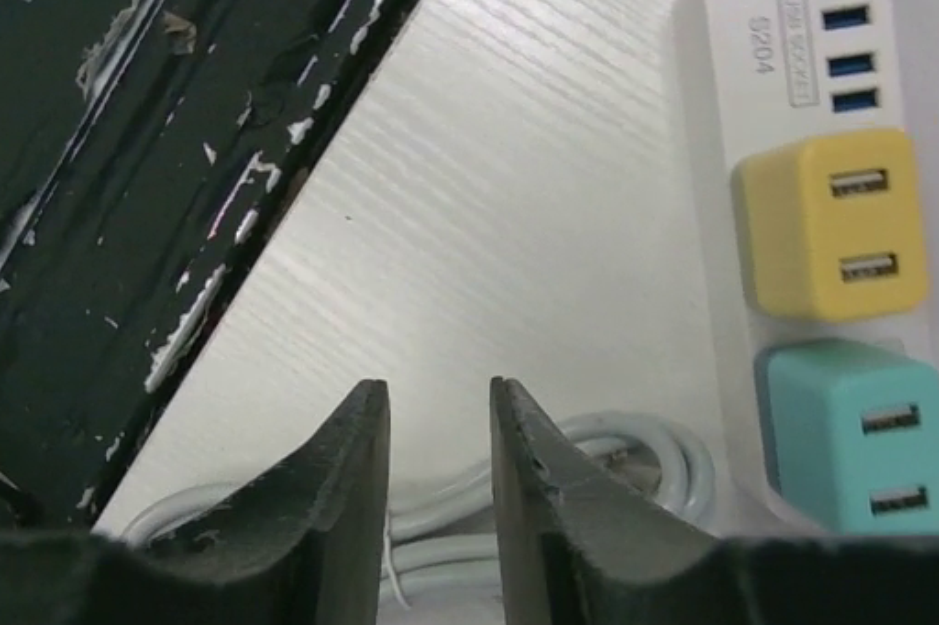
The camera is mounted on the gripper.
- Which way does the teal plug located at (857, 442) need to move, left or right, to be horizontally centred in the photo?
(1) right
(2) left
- 2
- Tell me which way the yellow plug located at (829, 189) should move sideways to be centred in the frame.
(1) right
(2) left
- 2
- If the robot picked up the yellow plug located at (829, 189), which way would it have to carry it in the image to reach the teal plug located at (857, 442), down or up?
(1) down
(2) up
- 1
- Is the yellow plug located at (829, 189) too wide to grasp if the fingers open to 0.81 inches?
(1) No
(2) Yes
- 2
